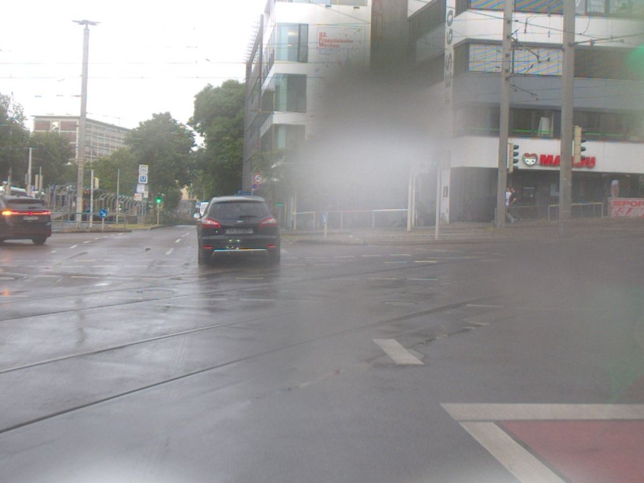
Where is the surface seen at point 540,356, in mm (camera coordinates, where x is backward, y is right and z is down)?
(-9649, 2180, 1092)

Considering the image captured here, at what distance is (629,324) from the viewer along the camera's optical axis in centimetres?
1243

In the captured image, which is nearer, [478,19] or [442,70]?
[478,19]

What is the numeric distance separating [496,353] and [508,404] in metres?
2.32

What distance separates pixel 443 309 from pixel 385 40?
167 ft

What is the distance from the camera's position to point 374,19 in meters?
62.0

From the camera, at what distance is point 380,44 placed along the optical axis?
204ft

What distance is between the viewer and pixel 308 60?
199ft

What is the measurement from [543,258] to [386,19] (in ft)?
141

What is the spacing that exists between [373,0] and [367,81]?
515 centimetres

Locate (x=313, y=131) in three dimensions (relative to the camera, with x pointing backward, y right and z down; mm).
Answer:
(-60712, -527, -6740)

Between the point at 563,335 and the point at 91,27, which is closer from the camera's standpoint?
the point at 563,335

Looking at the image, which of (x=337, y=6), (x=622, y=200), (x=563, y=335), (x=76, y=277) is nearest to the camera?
(x=563, y=335)

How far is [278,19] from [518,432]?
55659 millimetres

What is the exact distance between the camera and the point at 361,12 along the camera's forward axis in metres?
60.8

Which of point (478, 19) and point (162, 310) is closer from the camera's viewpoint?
point (162, 310)

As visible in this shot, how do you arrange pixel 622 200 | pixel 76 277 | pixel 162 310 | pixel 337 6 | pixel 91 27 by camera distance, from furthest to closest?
1. pixel 337 6
2. pixel 91 27
3. pixel 622 200
4. pixel 76 277
5. pixel 162 310

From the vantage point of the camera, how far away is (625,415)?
7126 millimetres

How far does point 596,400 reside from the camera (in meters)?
7.73

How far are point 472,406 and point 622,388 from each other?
1.61 meters

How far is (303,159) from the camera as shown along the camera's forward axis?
54600mm

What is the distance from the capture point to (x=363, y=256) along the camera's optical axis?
22.5 m

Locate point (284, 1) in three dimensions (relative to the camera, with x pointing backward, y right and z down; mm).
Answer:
(-60167, -2425, -14686)
